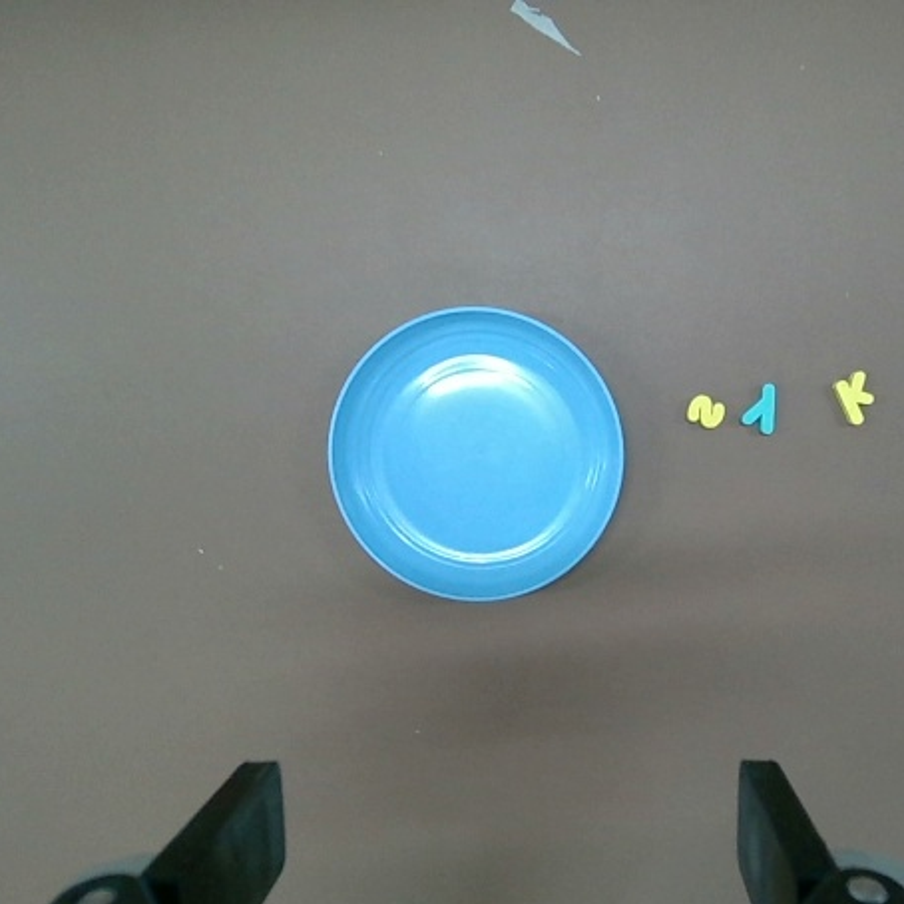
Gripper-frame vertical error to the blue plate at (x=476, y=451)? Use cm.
up: 5.4 centimetres
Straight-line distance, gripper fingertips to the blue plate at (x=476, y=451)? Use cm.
38.2 centimetres
